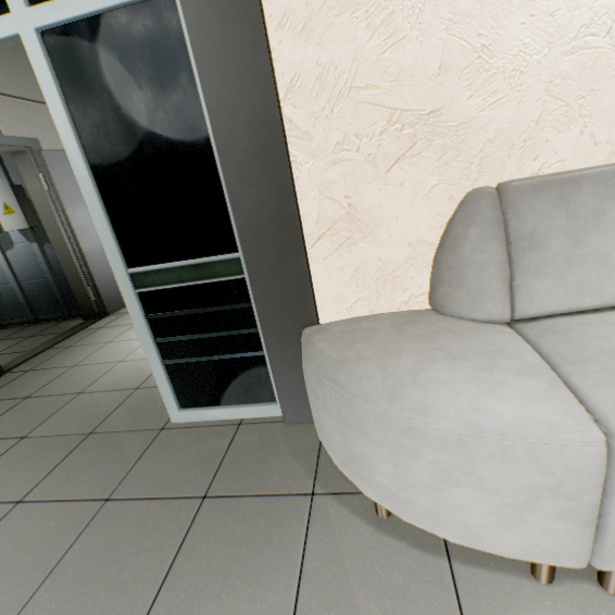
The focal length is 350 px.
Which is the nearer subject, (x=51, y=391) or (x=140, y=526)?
(x=140, y=526)

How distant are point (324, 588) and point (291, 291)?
44.9 inches

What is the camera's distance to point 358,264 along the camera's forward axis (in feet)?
5.23

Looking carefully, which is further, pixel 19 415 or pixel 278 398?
pixel 19 415

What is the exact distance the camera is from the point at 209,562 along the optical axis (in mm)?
1272

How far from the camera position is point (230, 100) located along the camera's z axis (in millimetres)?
1409

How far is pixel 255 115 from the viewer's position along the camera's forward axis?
141 centimetres

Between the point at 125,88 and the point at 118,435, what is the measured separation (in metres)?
1.86

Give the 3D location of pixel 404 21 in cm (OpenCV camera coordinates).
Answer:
(35, -102, 126)

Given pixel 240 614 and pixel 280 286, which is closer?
pixel 240 614

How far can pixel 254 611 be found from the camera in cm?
109

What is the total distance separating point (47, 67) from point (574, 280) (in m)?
2.26

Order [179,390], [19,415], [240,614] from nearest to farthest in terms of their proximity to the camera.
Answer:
[240,614], [179,390], [19,415]

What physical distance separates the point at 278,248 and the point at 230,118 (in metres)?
0.54

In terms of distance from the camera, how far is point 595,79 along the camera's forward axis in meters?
1.23

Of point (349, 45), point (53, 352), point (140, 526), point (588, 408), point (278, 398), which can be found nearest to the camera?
point (588, 408)

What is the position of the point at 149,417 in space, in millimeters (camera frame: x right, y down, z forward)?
(-1016, 717, 2267)

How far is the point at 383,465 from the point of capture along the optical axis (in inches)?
41.1

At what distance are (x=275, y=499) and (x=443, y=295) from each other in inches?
44.2

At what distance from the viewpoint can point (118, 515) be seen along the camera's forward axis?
5.12 ft

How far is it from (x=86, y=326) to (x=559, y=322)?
4.92 m

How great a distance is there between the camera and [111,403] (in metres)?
2.53

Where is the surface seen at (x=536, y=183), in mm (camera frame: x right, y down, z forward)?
(831, -448, 1242)
